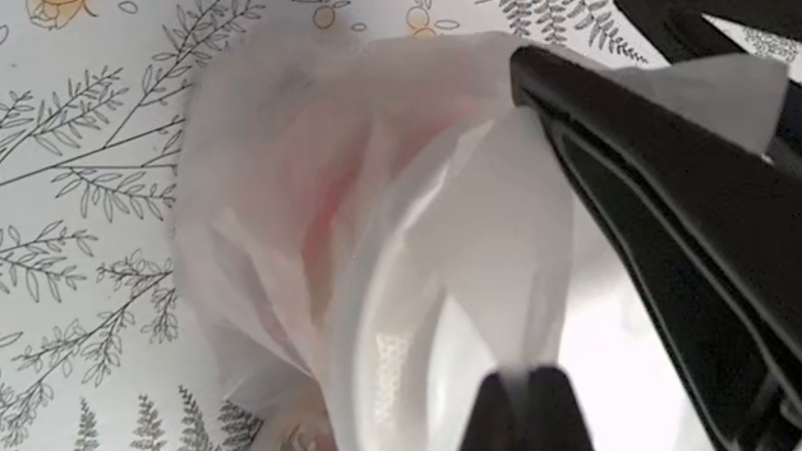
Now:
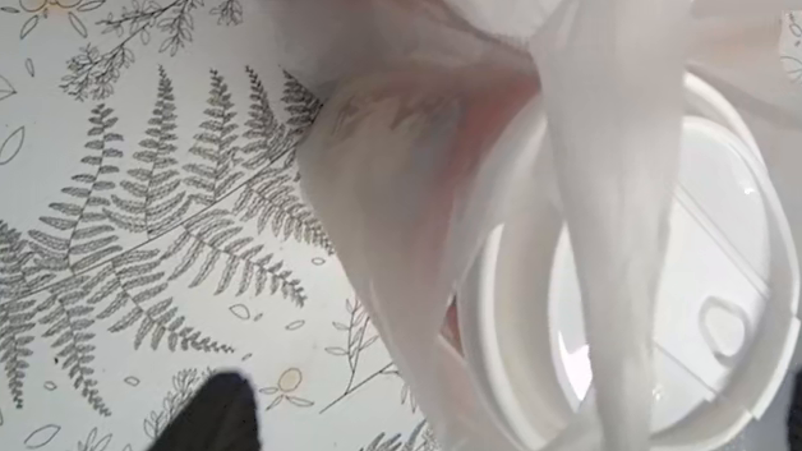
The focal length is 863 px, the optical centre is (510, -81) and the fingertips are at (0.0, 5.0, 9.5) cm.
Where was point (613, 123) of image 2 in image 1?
out of view
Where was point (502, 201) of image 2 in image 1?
out of view
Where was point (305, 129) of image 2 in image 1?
out of view
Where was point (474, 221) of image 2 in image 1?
out of view
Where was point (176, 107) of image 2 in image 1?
[99, 444]
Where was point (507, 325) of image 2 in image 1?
out of view
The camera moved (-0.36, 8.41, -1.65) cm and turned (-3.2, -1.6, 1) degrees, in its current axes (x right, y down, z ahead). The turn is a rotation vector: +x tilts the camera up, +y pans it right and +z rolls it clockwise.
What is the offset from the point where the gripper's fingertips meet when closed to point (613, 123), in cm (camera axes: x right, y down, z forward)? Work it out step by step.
Same point in image 1: out of view, so can't triangulate
Estimated depth ≈ 13.5 cm
Right of the camera ≈ 1.6 cm
Down from the camera ≈ 3.0 cm
From the fingertips = (right, down, depth) − fingertips = (1.6, 3.0, 13.5) − (0.0, 5.0, 9.5) = (1.6, -2.0, 4.0) cm
Between the fingers? no
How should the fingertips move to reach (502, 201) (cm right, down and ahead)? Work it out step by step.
Same point in image 1: out of view, so can't triangulate
Estimated depth ≈ 18.4 cm
Right of the camera ≈ -0.2 cm
Down from the camera ≈ 5.6 cm
From the fingertips = (right, down, depth) − fingertips = (-0.2, 5.6, 18.4) − (0.0, 5.0, 9.5) = (-0.2, 0.6, 8.9) cm
Between the fingers? no
